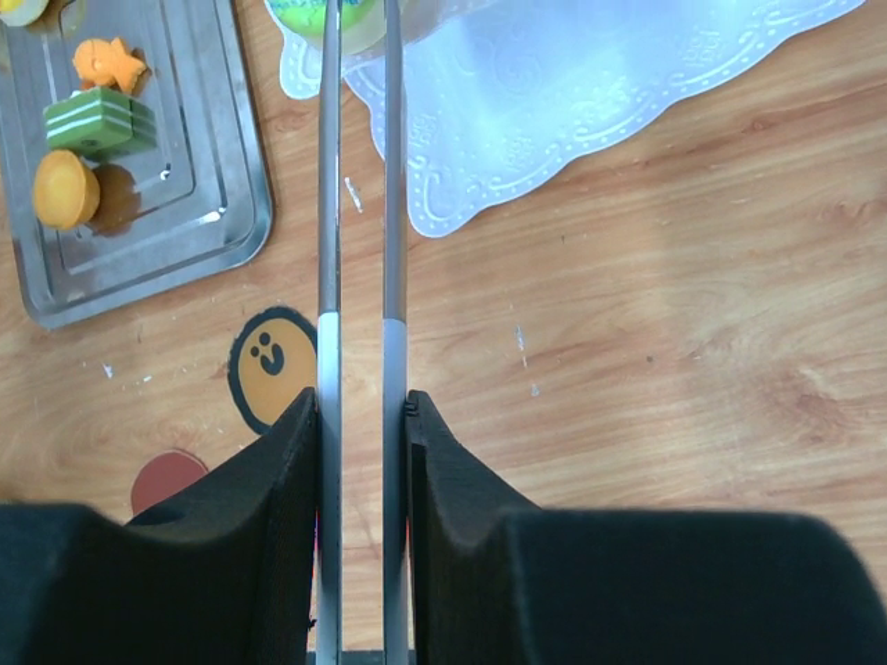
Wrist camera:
If you covered the half of the photo that doesn't show the orange fish-shaped pastry, which half would stay visible, right or left? left
Which side of the frame, right or left, holds the orange fish-shaped pastry? left
